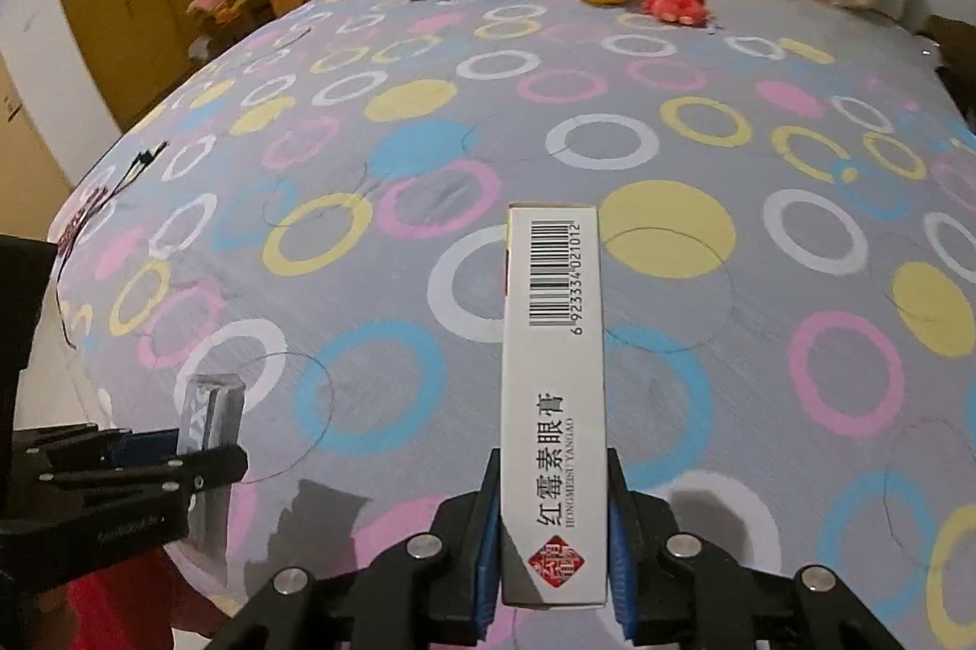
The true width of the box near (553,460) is 23 millimetres.
